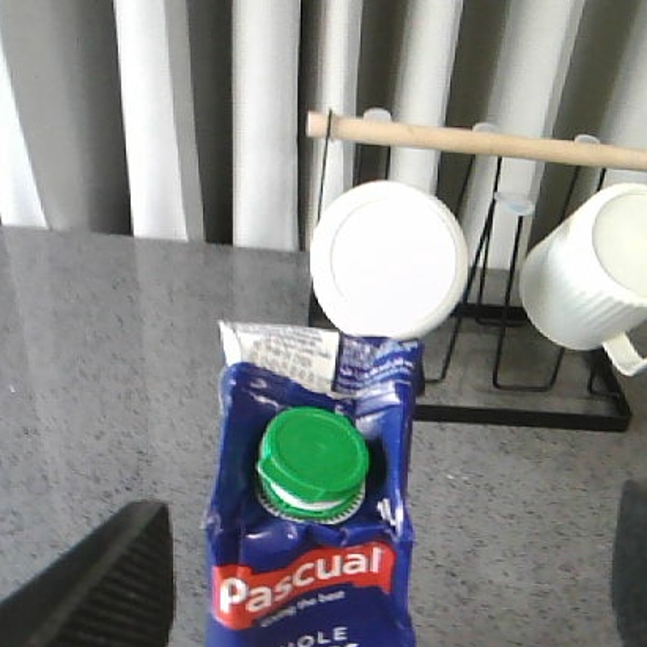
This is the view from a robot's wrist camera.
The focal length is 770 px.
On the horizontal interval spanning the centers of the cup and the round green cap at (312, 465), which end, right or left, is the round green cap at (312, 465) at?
Left.

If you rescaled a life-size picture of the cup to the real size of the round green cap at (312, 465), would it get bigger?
No.

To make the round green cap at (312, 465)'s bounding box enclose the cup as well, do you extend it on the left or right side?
Right.

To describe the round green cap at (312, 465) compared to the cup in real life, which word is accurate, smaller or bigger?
Smaller.

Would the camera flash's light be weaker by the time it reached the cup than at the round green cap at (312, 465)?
Yes.

